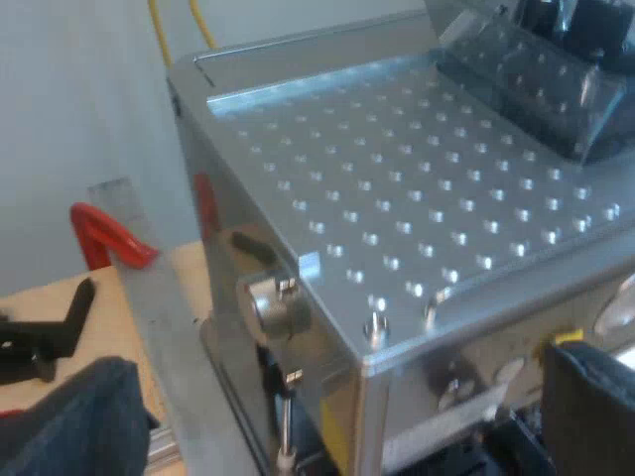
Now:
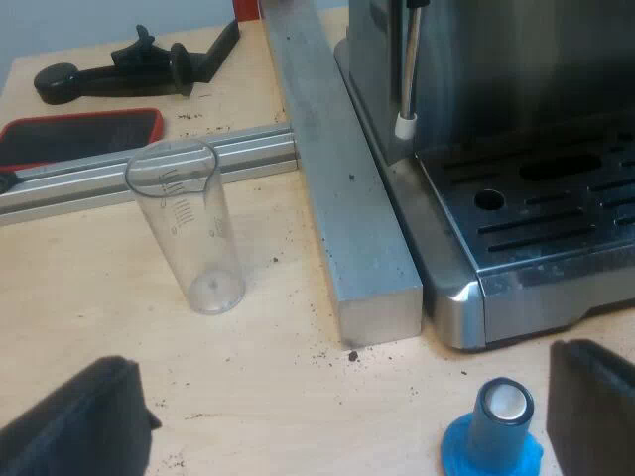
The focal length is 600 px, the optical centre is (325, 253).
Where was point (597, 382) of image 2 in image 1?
on the gripper
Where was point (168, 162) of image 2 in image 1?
out of view
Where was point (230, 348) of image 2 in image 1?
out of view
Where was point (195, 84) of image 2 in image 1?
[59, 361]
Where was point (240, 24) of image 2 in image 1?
[93, 274]
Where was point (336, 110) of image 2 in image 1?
[214, 412]
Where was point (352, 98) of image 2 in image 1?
[226, 393]
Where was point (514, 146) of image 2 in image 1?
hidden
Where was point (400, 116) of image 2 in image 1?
[280, 454]
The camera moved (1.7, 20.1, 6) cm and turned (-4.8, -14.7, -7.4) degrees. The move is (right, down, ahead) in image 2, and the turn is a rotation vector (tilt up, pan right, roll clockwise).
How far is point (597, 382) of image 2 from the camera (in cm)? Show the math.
In image 1: it moves with the camera, so can't triangulate
Estimated depth: about 9.8 cm
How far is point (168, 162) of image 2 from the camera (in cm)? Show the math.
In image 1: out of view, so can't triangulate
Estimated depth: about 36.4 cm
